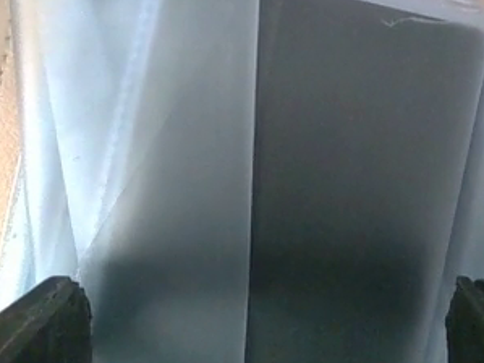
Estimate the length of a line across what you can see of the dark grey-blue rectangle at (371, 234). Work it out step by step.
Actual size ≈ 3.3 cm
Edge pixels: (251, 228), (448, 238)
Size in pixels = √((448 − 251)² + (238 − 228)²) = 197 px
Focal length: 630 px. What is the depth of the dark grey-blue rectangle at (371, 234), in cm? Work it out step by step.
Depth = focal length × actual size / size in pixels = 630 × 3.3 / 197 = 10.6 cm
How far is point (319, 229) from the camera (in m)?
0.104
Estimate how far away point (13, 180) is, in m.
0.101
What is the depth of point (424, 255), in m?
0.105
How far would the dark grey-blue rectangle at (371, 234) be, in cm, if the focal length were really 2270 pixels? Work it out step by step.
Depth = focal length × actual size / size in pixels = 2270 × 3.3 / 197 = 38.0 cm
